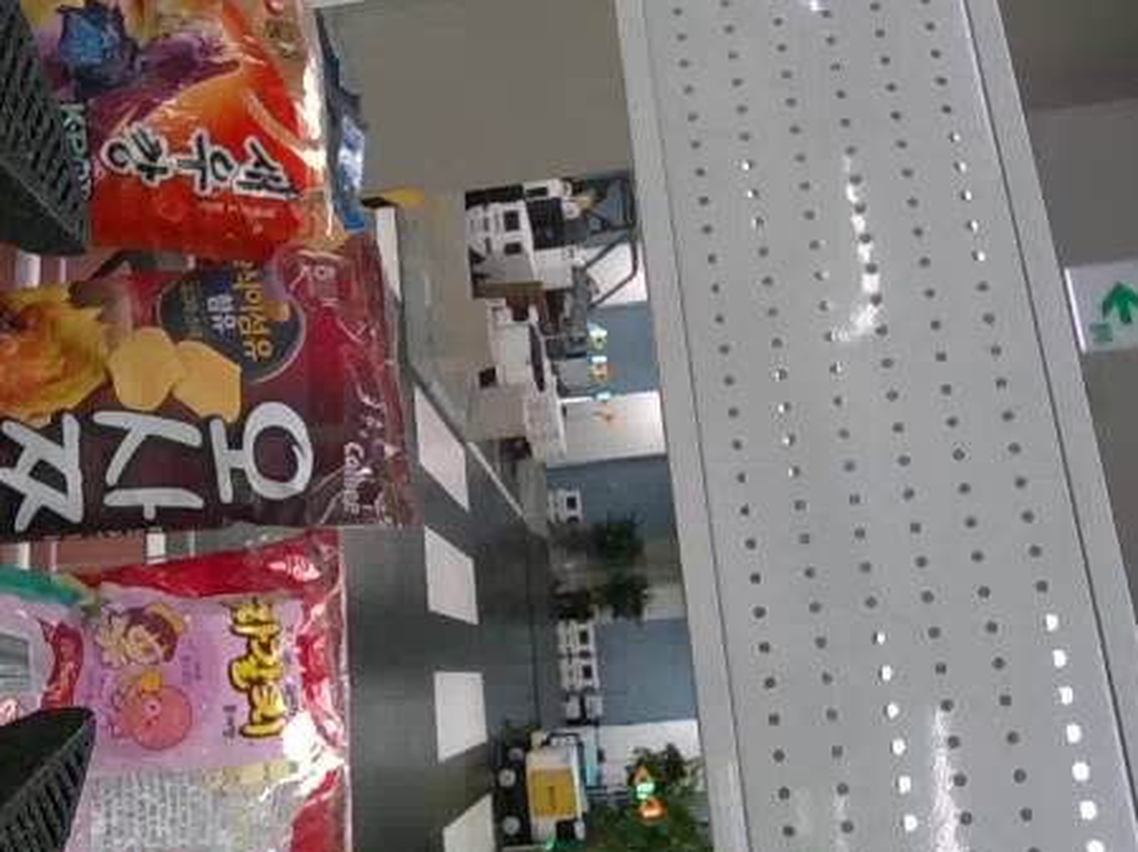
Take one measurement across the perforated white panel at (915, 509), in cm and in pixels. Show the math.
Actual size: about 19.8 cm
Opposite edges: (680, 552), (1103, 475)
Apparent size = sqrt((1103 - 680)^2 + (552 - 475)^2) = 430 px
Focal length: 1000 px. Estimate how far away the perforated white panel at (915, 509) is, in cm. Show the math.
Distance from the camera = focal length * actual size / apparent size = 1000 * 19.8 / 430 = 46.0 cm
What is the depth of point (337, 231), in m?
0.541
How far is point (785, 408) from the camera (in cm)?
48.6
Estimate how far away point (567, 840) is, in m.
6.934
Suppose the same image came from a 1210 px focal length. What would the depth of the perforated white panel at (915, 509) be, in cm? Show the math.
Distance from the camera = focal length * actual size / apparent size = 1210 * 19.8 / 430 = 55.7 cm
